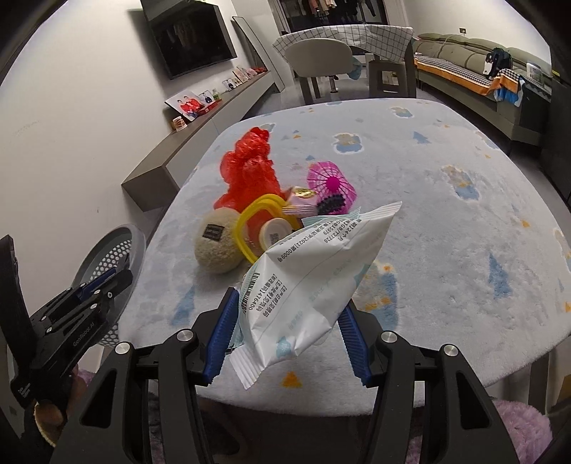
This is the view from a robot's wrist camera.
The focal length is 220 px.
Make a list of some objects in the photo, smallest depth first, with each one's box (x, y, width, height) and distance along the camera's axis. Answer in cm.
beige fuzzy ball: [194, 207, 50, 67]; 22.1 cm
red plastic bag: [214, 127, 70, 85]; 23.5 cm
gray plastic basket: [72, 224, 74, 123]; 39.3 cm

